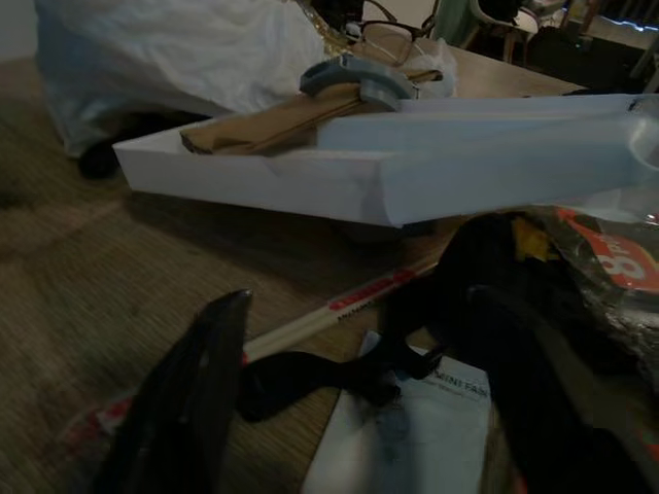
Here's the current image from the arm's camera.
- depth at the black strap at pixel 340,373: 0.140 m.
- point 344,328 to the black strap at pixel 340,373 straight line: 0.023 m.
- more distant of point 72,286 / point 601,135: Point 72,286.
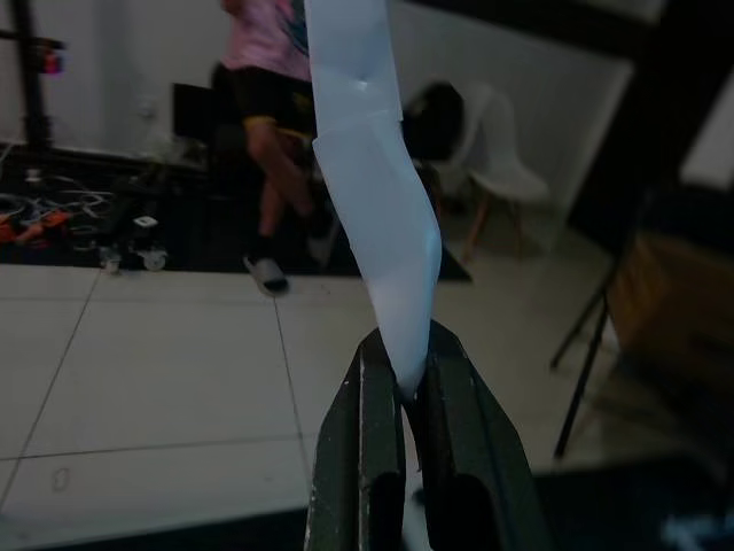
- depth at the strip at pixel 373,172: 0.091 m.
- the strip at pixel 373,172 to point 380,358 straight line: 0.036 m.
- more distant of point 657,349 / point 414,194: Point 657,349.
